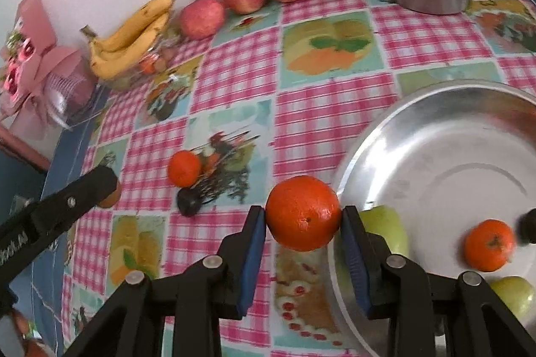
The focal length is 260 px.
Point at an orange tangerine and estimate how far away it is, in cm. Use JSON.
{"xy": [304, 213], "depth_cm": 11.2}
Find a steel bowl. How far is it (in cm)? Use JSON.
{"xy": [450, 118], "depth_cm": 19.0}
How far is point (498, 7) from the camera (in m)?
0.236
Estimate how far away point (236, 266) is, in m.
0.078
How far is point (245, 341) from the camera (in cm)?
16.7
